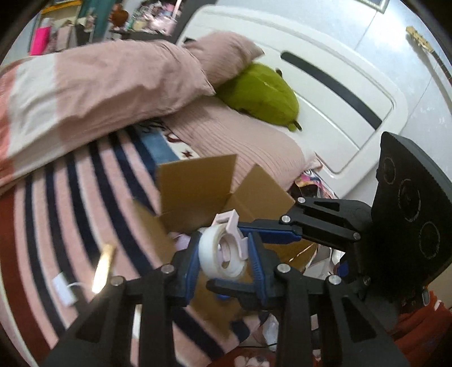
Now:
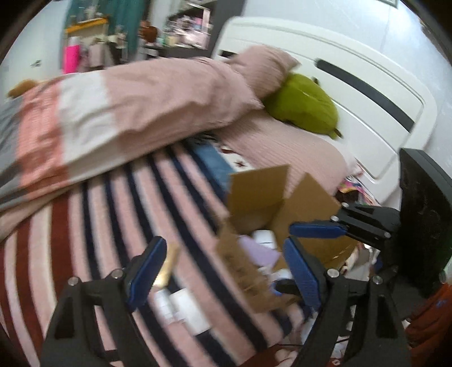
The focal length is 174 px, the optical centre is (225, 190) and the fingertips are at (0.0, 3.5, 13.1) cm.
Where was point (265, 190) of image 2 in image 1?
[208, 182]
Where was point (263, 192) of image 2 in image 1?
[204, 184]
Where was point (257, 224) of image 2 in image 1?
[200, 221]
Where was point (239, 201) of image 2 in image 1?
[174, 194]
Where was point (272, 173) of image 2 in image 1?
[215, 163]
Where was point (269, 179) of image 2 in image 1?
[212, 169]
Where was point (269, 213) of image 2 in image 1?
[215, 208]
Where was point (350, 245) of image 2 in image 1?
[309, 247]
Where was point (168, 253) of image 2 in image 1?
[105, 254]
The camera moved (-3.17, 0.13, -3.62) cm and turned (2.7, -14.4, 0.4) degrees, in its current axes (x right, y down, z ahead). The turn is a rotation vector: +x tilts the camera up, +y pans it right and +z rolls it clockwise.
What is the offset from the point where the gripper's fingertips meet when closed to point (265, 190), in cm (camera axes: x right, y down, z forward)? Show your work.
In image 1: (208, 182)
Lens distortion: too large to triangulate
Depth ≈ 28.3 cm
Right of the camera ≈ 6.7 cm
Down from the camera ≈ 0.0 cm
From the fingertips = (right, down, depth) - fingertips = (6.7, 0.0, 28.3) - (0.0, 3.5, 13.1) = (6.7, -3.5, 15.2) cm
Between the fingers? no
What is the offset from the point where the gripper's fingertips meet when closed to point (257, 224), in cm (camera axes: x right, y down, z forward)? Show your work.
In image 1: (200, 221)
Lens distortion: too large to triangulate
Depth ≈ 34.4 cm
Right of the camera ≈ 6.6 cm
Down from the camera ≈ 6.9 cm
From the fingertips = (right, down, depth) - fingertips = (6.6, 6.9, 34.4) - (0.0, 3.5, 13.1) = (6.6, 3.4, 21.3) cm
Between the fingers? no
